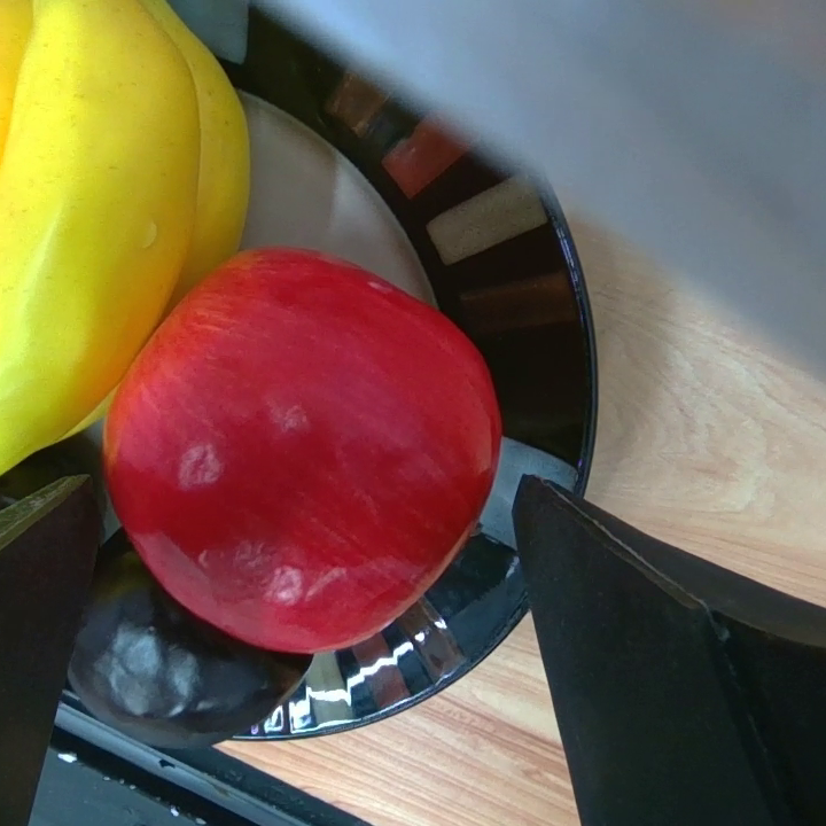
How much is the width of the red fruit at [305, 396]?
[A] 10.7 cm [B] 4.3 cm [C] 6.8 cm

[C]

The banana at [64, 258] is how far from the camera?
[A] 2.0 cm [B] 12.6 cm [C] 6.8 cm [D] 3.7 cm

[B]

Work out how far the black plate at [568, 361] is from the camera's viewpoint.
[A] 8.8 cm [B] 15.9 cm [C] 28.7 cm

[B]

